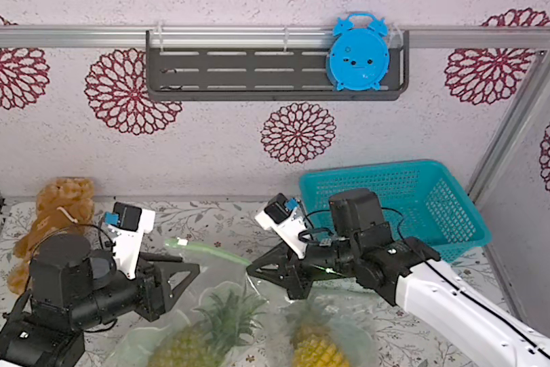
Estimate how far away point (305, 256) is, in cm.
72.8
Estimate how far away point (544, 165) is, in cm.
103.3
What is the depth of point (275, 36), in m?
0.94
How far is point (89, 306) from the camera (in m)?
0.61
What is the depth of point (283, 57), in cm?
96.4
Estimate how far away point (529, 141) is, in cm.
107.9
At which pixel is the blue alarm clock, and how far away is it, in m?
(358, 55), 0.902 m
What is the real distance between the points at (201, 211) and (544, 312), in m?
0.76
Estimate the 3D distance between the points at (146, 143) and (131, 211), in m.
0.56
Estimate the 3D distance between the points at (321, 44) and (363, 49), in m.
0.10
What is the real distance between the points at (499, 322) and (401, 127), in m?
0.72
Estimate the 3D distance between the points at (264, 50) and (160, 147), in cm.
32.5
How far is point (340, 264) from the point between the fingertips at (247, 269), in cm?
15.3
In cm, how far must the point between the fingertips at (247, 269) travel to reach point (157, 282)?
20.3
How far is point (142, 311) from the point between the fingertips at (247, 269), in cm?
21.4
